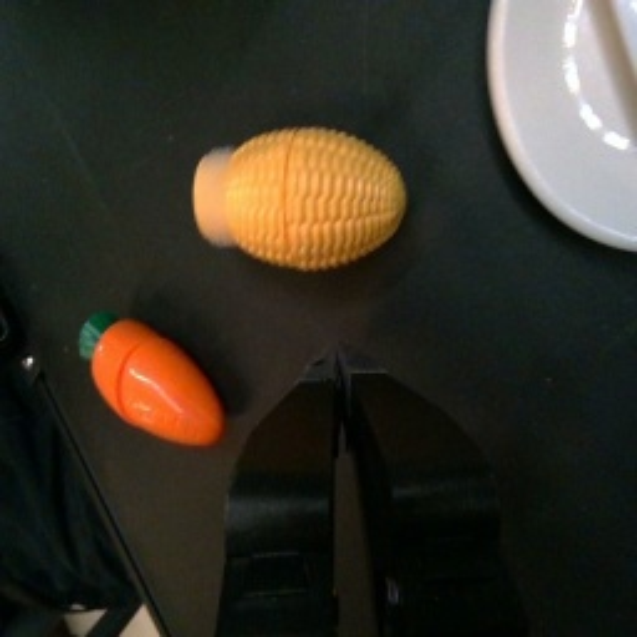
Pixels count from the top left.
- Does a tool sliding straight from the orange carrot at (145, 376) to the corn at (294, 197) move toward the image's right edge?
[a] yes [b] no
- a
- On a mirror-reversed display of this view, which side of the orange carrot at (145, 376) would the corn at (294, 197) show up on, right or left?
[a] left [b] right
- a
